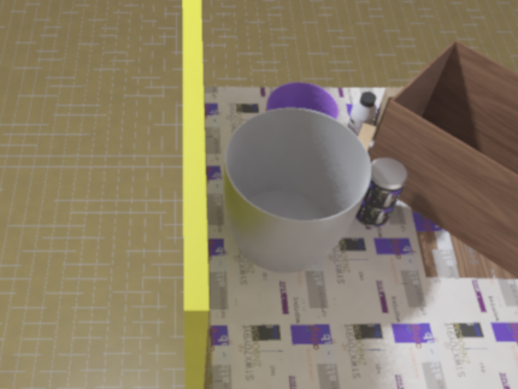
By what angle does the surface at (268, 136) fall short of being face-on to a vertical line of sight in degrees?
~87°
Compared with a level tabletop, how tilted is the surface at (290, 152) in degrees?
~83°
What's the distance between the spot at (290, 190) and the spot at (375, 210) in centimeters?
~16 cm
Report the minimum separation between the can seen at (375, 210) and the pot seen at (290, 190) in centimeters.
~3 cm
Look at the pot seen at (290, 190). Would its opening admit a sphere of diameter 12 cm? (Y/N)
Y
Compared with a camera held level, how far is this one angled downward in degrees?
~53°
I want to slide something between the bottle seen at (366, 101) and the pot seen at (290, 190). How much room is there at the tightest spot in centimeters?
~17 cm
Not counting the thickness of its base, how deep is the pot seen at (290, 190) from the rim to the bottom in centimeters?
~19 cm
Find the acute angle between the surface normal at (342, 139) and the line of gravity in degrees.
~89°
